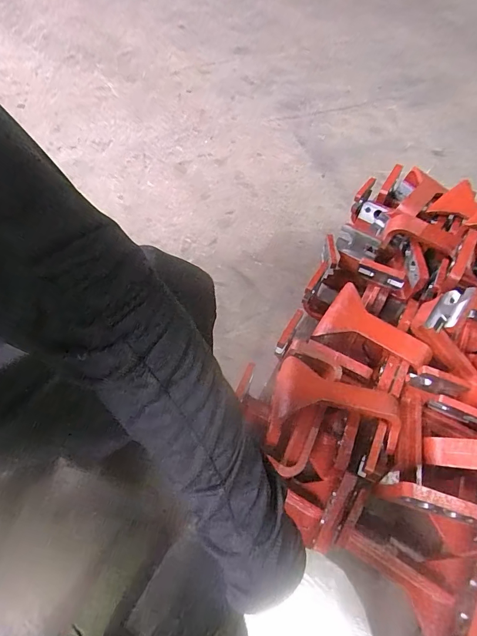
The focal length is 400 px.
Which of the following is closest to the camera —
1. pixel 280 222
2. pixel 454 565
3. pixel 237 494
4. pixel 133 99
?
pixel 237 494

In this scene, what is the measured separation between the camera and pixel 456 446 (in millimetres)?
501

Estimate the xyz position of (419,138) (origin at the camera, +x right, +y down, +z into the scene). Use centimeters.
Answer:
(54.2, -53.7, 118.5)

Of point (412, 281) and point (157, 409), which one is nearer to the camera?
point (157, 409)

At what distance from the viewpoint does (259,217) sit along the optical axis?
989 millimetres

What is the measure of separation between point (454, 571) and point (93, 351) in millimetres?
514

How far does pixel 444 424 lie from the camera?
0.581 metres

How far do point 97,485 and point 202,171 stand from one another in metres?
0.821

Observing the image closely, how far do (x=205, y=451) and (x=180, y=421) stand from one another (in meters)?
0.026

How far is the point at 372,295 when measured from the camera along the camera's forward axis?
0.650m

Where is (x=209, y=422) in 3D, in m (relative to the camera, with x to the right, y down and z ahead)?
(-0.018, 0.065, 0.245)

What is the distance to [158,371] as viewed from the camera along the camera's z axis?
0.730 ft

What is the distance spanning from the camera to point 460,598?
45.7 cm

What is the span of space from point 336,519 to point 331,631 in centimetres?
19.4

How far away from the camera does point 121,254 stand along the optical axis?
0.221 metres

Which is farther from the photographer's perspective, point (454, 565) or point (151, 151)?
point (151, 151)

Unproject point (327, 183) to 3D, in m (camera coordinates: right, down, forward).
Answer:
(0.239, -0.360, 1.063)

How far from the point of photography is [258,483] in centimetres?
27.3

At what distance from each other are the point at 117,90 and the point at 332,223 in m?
0.835

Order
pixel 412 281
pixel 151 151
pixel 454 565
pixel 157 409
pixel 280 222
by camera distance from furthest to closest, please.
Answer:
pixel 151 151 > pixel 280 222 > pixel 412 281 > pixel 454 565 > pixel 157 409

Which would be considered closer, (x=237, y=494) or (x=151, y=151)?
(x=237, y=494)

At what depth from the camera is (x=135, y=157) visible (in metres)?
1.124

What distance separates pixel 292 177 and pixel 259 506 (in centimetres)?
95.9
